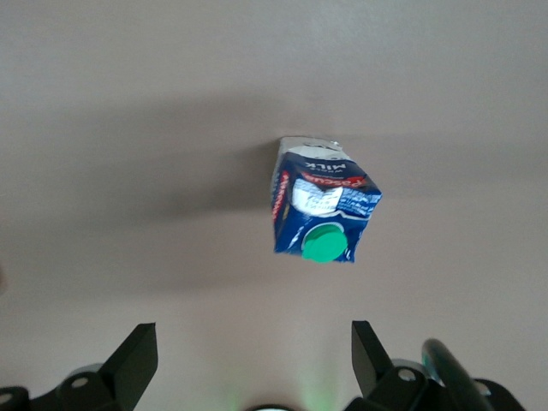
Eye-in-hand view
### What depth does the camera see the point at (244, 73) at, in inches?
15.2 in

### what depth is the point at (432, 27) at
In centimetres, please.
37.1 cm

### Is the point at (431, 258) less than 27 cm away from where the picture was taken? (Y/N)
N

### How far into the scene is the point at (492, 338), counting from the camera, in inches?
21.8 in

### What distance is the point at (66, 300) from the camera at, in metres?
0.509 m

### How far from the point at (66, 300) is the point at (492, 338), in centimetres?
69.8 cm

